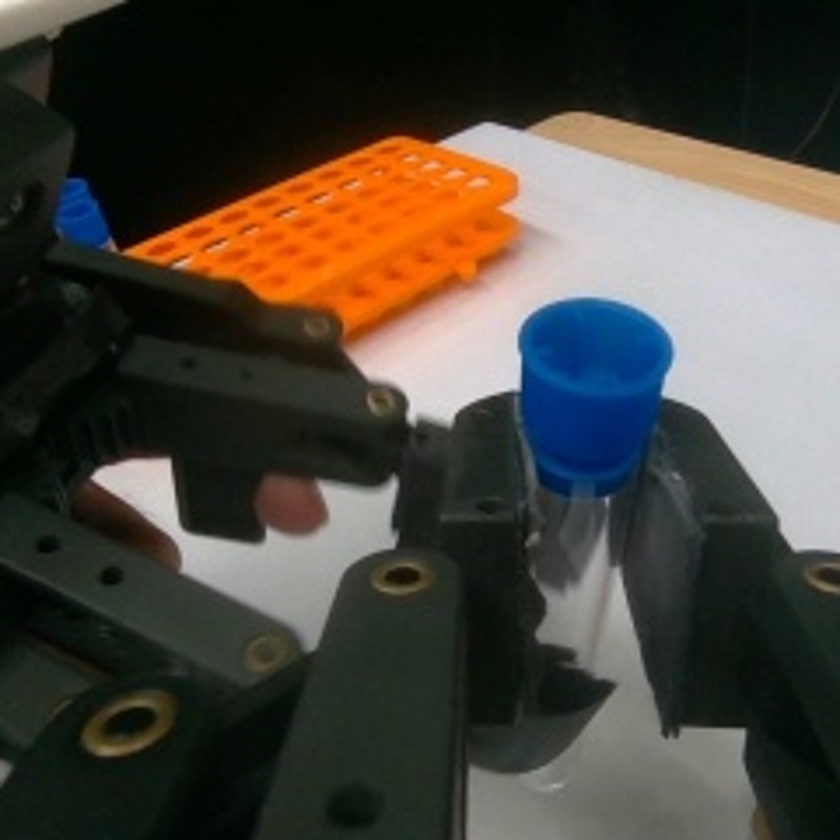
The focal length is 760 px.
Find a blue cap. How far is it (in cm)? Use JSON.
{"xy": [596, 348], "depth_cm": 7.2}
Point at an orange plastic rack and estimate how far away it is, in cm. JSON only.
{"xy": [379, 225], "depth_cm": 40.6}
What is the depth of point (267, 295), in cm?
36.4
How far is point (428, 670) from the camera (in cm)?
6.0
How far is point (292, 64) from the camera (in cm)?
113.8
